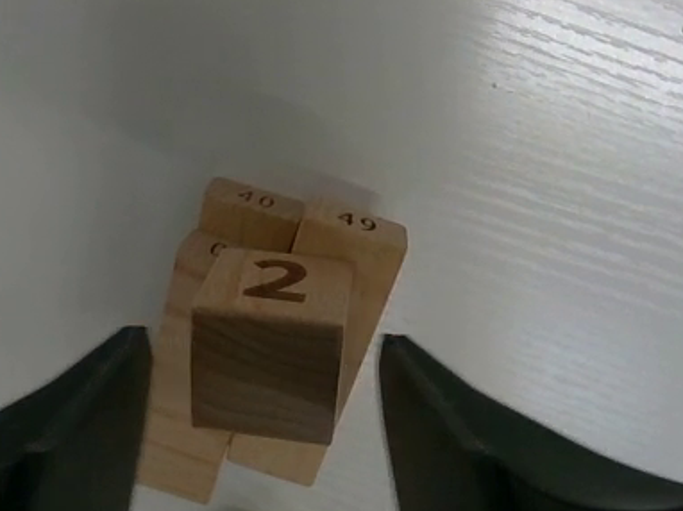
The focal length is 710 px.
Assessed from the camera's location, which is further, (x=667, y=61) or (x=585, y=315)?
(x=585, y=315)

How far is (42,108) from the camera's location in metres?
0.177

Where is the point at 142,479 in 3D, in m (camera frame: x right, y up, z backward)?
(-0.056, -0.063, -0.192)

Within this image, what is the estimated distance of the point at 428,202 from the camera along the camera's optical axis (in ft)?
0.601

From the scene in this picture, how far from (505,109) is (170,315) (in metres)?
0.095

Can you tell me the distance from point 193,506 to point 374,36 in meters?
0.160

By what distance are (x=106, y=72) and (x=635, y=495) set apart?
0.163m

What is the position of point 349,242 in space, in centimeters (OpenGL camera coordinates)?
(0.1, 0.3, -15.9)

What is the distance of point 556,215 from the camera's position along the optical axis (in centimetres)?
18.3

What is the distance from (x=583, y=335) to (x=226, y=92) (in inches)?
4.51

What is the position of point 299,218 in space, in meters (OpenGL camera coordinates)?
(-0.011, 0.009, -0.175)

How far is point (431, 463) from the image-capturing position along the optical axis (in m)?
0.095

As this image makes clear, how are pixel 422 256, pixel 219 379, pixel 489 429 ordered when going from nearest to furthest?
pixel 489 429
pixel 219 379
pixel 422 256

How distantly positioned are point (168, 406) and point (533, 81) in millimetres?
121

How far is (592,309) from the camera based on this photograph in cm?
19.3

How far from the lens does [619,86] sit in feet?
0.554

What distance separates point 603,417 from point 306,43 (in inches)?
5.22

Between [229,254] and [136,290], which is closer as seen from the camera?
[229,254]

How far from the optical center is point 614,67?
0.549 ft

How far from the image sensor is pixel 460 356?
20.1cm

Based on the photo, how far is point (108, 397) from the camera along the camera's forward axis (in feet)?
0.335

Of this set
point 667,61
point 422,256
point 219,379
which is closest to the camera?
point 219,379

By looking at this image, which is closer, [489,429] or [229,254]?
[489,429]
